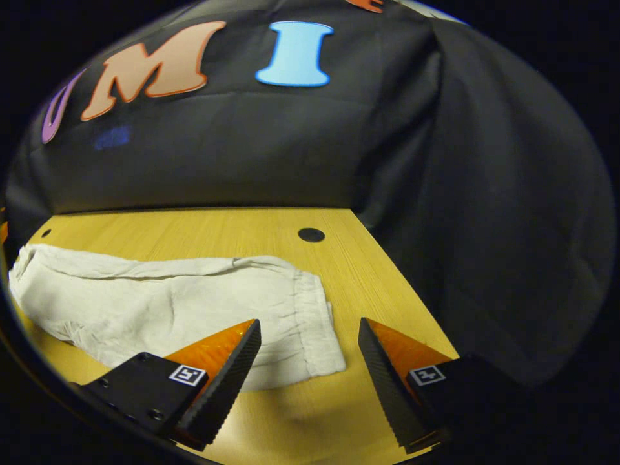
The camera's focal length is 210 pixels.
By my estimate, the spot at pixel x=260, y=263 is 0.284 m from the camera.
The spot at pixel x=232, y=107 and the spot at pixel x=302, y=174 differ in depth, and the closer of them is the spot at pixel x=232, y=107.
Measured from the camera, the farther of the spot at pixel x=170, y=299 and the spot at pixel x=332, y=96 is the spot at pixel x=332, y=96.
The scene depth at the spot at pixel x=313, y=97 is 0.382 m.
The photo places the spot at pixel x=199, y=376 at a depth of 0.058 m.
